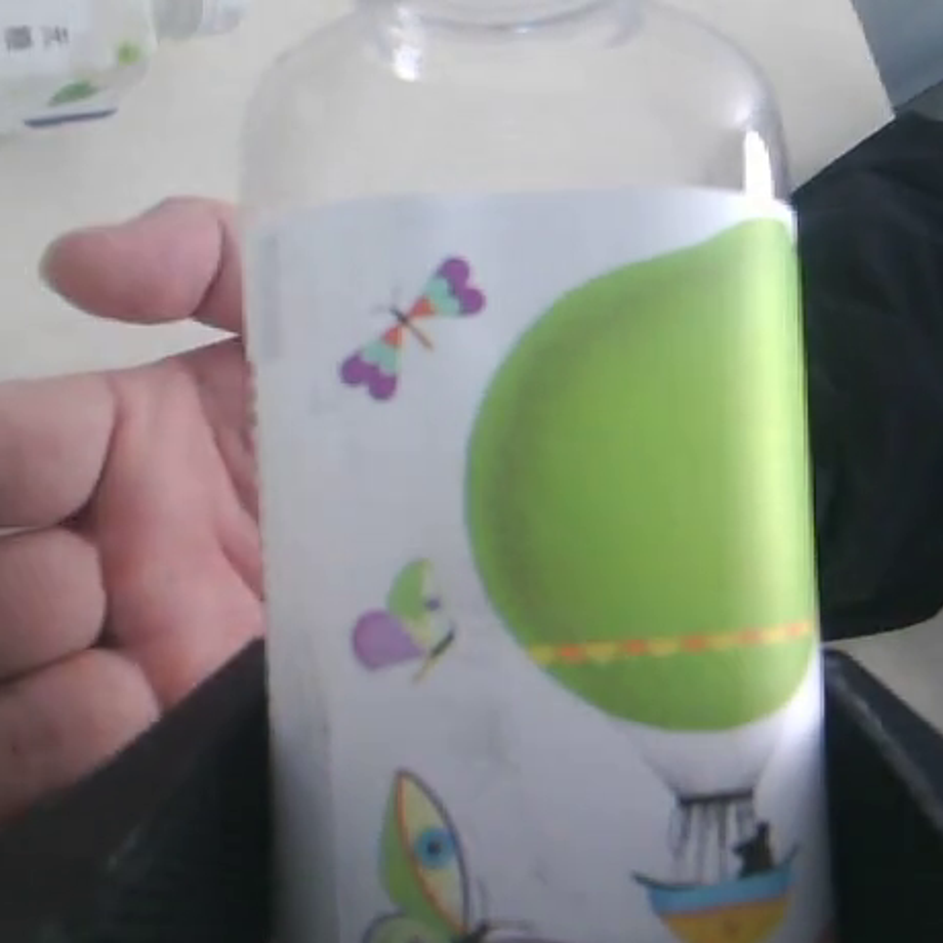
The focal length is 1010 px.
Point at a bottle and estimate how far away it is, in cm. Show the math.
Pixel: (527, 347)
Edges: (263, 506), (808, 481)
Size in the image = sqrt((808 - 263)**2 + (506 - 481)**2) = 546 px
True size ~ 5.4 cm
Distance from the camera = focal length * true size / size in the image = 1010 * 5.4 / 546 = 10.0 cm
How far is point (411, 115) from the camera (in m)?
0.094
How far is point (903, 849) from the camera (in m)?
0.086
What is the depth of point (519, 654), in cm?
8.8
